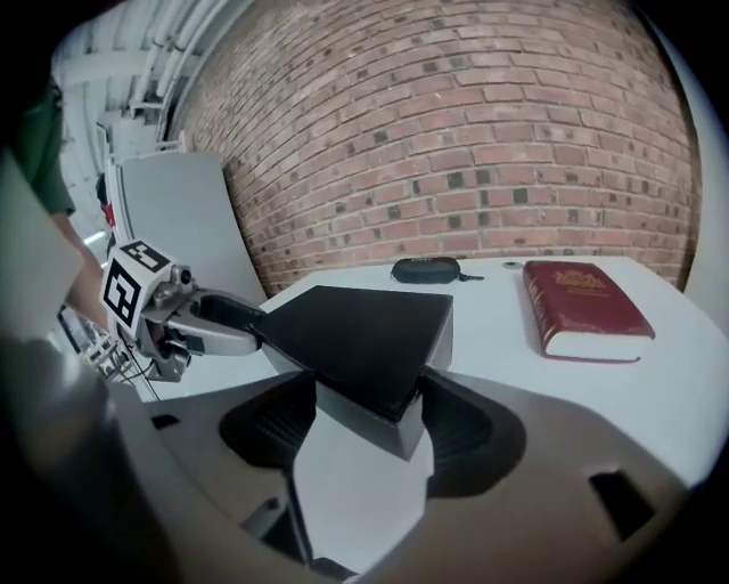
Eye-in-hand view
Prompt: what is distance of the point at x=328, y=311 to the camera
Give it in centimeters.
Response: 18.3 cm

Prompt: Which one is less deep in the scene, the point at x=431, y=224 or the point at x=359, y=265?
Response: the point at x=431, y=224

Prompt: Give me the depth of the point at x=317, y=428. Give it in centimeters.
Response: 16.3 cm

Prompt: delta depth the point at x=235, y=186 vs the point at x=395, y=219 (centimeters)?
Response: 21.0 cm

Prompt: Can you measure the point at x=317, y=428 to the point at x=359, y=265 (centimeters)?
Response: 55.9 cm

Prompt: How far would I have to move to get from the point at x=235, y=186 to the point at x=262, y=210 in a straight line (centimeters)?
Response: 28.4 cm

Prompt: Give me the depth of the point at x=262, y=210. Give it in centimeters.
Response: 73.2 cm

